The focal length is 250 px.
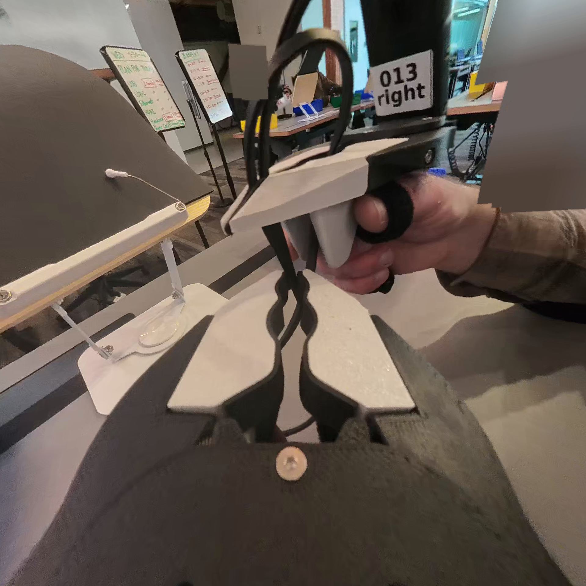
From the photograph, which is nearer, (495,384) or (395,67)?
(395,67)

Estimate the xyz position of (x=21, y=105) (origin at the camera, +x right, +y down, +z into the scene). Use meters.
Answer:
(-0.328, -0.227, 0.297)

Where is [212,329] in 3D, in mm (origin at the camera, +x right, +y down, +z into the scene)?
(-29, 13, 87)

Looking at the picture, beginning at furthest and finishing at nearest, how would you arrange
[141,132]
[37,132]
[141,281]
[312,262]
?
1. [141,281]
2. [141,132]
3. [37,132]
4. [312,262]

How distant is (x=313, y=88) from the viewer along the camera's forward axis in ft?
7.747

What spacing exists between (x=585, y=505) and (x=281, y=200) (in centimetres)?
31.2

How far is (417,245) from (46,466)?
0.444m

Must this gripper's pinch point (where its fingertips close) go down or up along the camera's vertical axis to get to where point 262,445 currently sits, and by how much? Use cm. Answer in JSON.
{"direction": "down", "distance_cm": 4.3}

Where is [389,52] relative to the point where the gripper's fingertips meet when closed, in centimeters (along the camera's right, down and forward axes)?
(5.9, -13.7, 0.8)

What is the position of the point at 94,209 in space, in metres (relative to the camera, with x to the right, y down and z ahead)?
(-0.228, -0.095, 0.282)

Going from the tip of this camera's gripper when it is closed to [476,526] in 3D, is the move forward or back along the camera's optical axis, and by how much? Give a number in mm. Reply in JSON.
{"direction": "back", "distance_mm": 101}

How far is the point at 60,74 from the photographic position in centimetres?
34.1

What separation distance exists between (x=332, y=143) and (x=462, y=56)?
7284 millimetres

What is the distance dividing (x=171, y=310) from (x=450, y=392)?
450mm

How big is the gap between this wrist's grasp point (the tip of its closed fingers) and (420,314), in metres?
0.277

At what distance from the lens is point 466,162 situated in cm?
279.1

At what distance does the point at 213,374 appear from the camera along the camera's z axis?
0.071m

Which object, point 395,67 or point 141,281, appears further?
point 141,281

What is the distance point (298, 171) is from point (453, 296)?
361 mm

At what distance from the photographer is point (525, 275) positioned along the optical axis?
0.236 m

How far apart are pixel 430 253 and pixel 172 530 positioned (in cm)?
22.1

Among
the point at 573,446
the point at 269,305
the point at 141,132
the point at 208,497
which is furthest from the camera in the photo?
the point at 141,132

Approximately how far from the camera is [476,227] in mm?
204

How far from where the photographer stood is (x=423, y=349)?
0.306 m

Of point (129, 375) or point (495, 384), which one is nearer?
point (495, 384)

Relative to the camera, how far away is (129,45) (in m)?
3.372

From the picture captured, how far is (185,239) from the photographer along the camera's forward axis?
2.487 m
